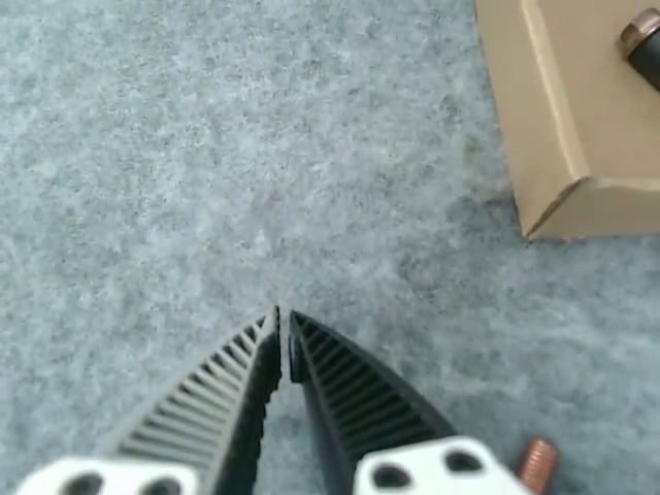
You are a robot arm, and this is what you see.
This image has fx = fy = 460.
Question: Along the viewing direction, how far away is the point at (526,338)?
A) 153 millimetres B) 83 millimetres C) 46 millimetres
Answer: A) 153 millimetres

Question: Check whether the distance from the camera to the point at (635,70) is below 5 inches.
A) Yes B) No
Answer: B) No

